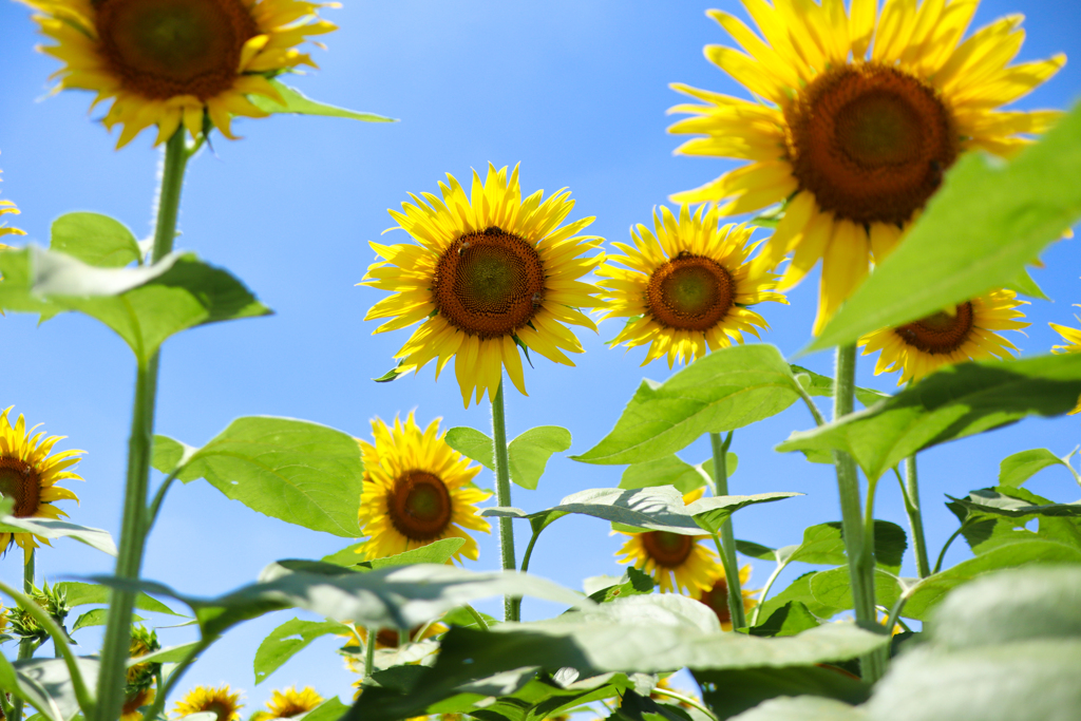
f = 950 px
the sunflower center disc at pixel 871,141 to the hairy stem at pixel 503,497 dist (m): 0.438
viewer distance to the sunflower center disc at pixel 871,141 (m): 0.503
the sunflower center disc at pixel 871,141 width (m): 0.091
